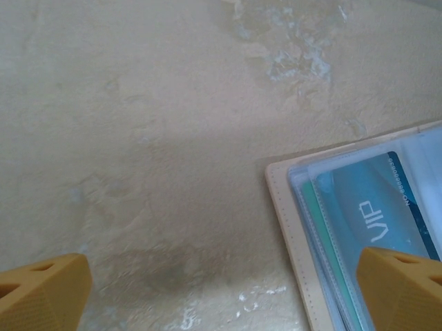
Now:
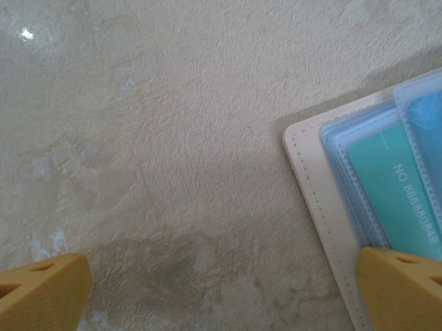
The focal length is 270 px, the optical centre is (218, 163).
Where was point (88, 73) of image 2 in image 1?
[115, 131]
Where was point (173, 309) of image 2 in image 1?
[167, 303]
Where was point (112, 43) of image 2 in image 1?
[134, 112]
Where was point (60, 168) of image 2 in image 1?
[89, 196]
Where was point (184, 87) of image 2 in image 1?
[182, 144]
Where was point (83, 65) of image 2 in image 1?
[112, 125]
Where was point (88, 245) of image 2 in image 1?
[105, 254]
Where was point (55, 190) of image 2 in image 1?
[83, 213]
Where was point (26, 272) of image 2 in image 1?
on the gripper
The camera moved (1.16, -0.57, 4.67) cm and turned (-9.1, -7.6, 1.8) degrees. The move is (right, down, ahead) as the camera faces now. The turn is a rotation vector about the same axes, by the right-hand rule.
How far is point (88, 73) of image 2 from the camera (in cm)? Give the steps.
Same point in image 1: (115, 131)
Lens distortion: small
With the camera's turn undone = (115, 131) rotated by (9.1, 7.6, -1.8) degrees = (150, 91)
Shift in x = 150 − 88 = 62 px
Pixels from centre = 150 − 218 = -68 px
Depth = (focal length × move right − pixels from centre × move ahead) ÷ shift = (270 × 1.16 − (-68) × 4.67) ÷ 62 = (313.2 − (-317.56)) ÷ 62 = 630.76 ÷ 62 = 10.2 cm
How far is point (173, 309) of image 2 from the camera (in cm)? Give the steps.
Same point in image 1: (167, 303)
Lens distortion: small
With the camera's turn undone = (167, 303) rotated by (9.1, 7.6, -1.8) degrees = (209, 252)
Shift in y = 252 − 309 = -57 px
Pixels from centre = 252 − 163 = 89 px
Depth = (focal length × move down − pixels from centre × move ahead) ÷ shift = (270 × (-0.57) − 89 × 4.67) ÷ (-57) = (-153.9 − 415.63) ÷ (-57) = -569.53 ÷ (-57) = 10.0 cm
